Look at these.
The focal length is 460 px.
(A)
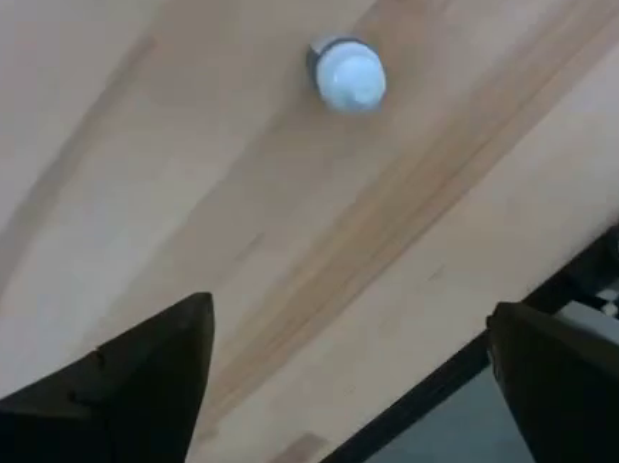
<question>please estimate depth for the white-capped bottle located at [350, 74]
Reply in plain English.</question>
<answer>The white-capped bottle located at [350, 74] sits about 11.5 centimetres away.</answer>
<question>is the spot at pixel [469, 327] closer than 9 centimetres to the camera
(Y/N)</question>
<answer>N.</answer>
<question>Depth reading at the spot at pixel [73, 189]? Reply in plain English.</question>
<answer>About 16.1 centimetres from the camera.</answer>
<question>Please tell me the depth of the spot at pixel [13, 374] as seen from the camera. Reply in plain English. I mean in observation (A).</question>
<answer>19.5 centimetres or so.</answer>
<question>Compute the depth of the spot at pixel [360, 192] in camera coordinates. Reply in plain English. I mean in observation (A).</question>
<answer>Close to 17.5 centimetres.</answer>
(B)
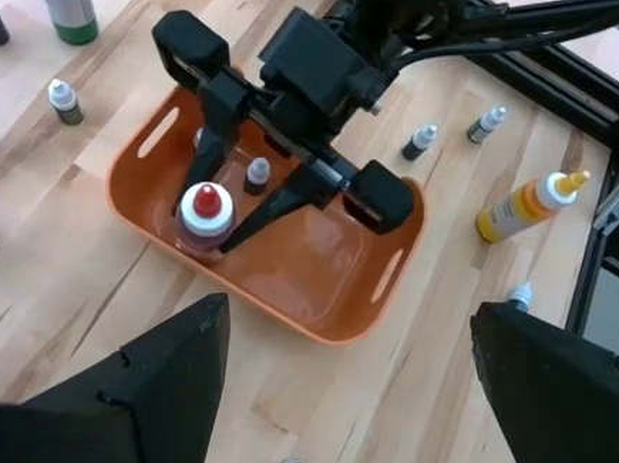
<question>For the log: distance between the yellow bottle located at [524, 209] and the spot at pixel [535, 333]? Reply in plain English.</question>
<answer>Best guess: 33.1 centimetres.</answer>
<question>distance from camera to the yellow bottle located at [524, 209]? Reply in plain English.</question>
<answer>It's roughly 38.3 centimetres from the lens.</answer>
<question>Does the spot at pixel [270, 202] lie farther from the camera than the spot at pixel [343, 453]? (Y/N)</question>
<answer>N.</answer>
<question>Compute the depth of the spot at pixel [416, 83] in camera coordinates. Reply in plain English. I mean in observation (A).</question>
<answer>Looks like 15.9 centimetres.</answer>
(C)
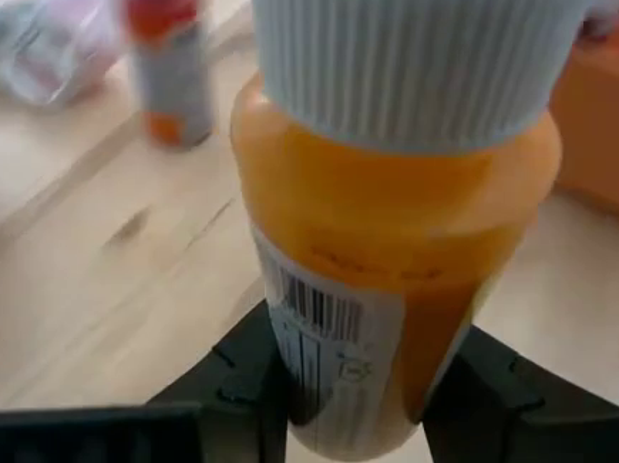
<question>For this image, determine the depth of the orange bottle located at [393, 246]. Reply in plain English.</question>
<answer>The orange bottle located at [393, 246] sits about 4.2 centimetres away.</answer>
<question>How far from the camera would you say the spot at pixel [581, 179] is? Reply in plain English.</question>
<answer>About 23.1 centimetres from the camera.</answer>
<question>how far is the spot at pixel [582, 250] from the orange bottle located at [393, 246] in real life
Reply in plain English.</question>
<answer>I get 22.2 centimetres.</answer>
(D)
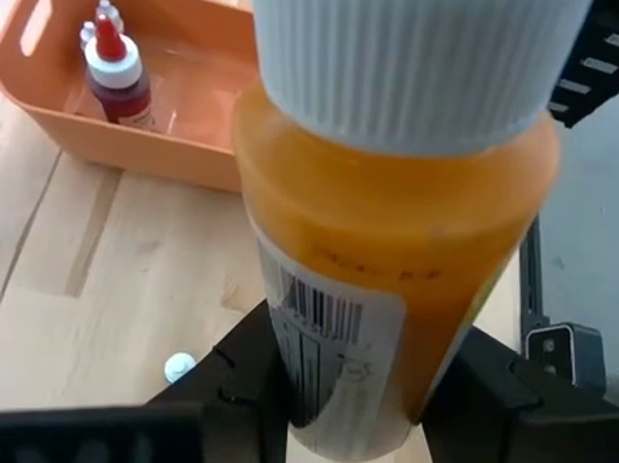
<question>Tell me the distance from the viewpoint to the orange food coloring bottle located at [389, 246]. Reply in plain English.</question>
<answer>About 3.9 centimetres from the camera.</answer>
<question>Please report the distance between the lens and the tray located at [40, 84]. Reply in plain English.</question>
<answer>Looks like 29.8 centimetres.</answer>
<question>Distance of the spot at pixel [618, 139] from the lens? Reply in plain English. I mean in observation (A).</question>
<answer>About 17.9 centimetres from the camera.</answer>
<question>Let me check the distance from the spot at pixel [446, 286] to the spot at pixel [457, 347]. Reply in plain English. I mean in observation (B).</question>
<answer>I'd say 5.4 centimetres.</answer>
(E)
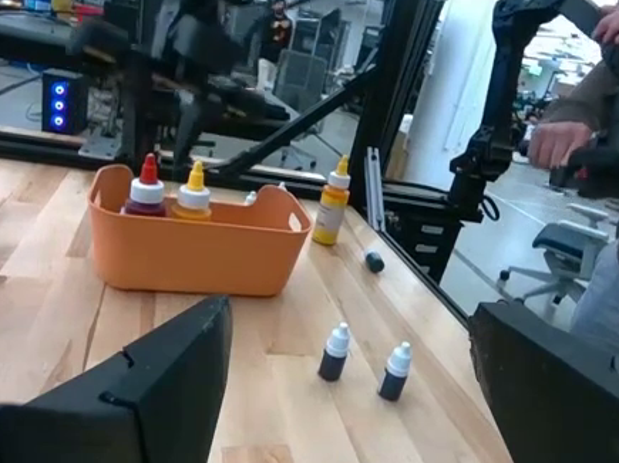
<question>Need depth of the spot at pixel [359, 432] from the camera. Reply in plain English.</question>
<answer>About 34.6 centimetres from the camera.</answer>
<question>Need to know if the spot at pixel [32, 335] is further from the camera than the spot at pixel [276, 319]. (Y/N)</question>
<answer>N.</answer>
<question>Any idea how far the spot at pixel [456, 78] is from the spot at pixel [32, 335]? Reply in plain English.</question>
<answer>Around 338.6 centimetres, point to point.</answer>
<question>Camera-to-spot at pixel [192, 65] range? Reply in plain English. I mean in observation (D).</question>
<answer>It's roughly 37.3 centimetres from the lens.</answer>
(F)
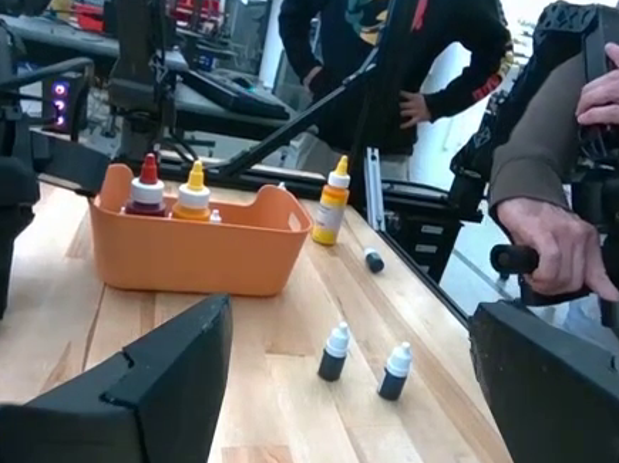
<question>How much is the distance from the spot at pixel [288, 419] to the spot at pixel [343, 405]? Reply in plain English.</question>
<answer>approx 5.0 centimetres</answer>
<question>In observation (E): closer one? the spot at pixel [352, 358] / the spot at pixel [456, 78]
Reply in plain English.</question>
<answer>The spot at pixel [352, 358] is the nearer one.</answer>
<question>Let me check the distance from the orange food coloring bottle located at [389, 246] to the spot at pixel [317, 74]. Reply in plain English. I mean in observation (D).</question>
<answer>That's roughly 1.5 centimetres.</answer>
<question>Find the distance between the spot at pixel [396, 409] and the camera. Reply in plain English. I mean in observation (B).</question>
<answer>About 37.0 centimetres.</answer>
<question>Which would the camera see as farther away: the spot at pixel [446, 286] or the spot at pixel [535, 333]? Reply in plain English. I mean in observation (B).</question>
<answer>The spot at pixel [446, 286], I'd say.</answer>
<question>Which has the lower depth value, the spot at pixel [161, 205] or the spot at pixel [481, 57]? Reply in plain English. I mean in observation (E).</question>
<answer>The spot at pixel [161, 205] is in front.</answer>
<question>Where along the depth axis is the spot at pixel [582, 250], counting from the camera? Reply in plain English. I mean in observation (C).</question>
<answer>22.4 centimetres or so.</answer>
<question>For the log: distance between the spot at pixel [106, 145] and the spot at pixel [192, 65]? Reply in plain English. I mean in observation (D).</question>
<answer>Straight line: 12.4 centimetres.</answer>
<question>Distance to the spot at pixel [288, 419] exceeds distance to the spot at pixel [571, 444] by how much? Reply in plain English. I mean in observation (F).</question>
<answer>About 27.3 centimetres.</answer>
